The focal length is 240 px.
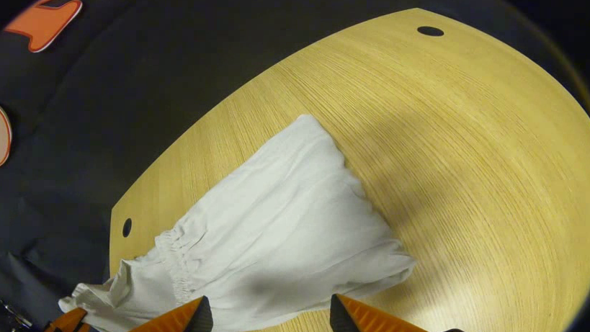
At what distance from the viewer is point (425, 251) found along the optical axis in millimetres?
176

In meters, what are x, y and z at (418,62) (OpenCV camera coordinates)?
(0.197, -0.192, 0.290)

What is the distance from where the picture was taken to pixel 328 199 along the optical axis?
21.6 cm

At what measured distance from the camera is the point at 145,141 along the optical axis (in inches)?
17.28

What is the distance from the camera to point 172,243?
0.264 metres

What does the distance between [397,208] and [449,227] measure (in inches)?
2.32

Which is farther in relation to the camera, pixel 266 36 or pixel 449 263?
pixel 266 36

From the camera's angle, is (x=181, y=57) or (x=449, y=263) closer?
(x=449, y=263)

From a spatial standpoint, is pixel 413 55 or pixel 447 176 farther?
pixel 413 55

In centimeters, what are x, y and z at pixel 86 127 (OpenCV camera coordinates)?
(-40.6, -11.4, 31.8)

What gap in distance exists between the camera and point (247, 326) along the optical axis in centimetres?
18.1

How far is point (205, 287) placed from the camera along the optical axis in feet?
0.712

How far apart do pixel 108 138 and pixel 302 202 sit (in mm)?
441

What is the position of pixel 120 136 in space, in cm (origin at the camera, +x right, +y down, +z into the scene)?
(-36.4, -9.0, 38.8)

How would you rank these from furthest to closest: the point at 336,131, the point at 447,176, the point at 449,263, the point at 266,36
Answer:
1. the point at 266,36
2. the point at 336,131
3. the point at 447,176
4. the point at 449,263

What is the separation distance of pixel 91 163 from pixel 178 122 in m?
0.243

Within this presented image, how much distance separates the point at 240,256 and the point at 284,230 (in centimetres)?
6.2

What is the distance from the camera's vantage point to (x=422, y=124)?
0.785 ft

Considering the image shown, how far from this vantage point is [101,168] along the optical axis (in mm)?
413

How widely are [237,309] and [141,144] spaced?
44.8 cm

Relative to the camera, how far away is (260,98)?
408 millimetres

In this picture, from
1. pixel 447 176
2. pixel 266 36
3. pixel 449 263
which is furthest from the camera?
pixel 266 36

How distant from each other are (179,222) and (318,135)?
233mm
